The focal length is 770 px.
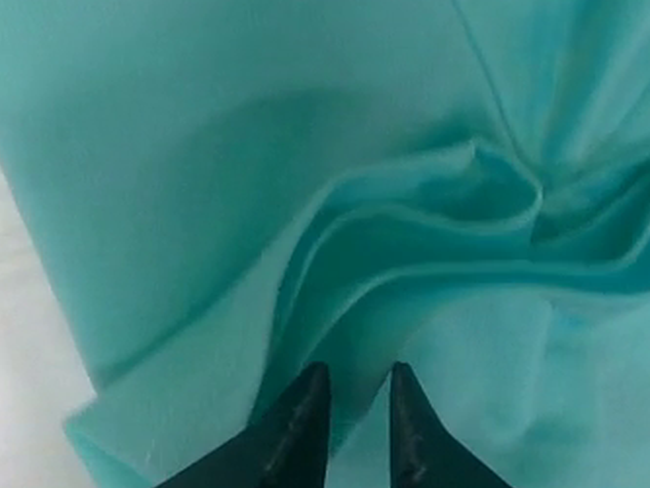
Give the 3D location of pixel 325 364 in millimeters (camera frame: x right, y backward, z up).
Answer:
(0, -156, -25)

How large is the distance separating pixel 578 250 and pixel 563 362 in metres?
0.03

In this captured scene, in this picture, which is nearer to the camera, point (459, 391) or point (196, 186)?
point (196, 186)

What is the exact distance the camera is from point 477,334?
0.18 meters

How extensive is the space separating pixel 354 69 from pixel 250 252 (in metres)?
0.04

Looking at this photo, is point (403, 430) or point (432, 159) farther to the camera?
point (432, 159)

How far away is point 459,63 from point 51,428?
120 mm

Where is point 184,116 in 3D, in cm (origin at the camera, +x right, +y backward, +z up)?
(-2.7, -15.4, 2.5)

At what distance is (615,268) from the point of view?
16.8 centimetres

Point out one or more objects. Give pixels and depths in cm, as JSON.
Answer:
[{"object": "teal shirt", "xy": [504, 205], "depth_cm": 16.7}]

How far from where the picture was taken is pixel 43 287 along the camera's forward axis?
16.4cm

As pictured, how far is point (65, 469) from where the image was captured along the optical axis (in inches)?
7.05

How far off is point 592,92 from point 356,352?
7.6 centimetres

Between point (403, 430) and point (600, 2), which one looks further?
point (600, 2)

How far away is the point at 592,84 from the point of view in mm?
164

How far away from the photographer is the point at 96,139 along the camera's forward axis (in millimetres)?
152

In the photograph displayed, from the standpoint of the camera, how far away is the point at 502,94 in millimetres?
165

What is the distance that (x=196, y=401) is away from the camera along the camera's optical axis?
0.516 feet
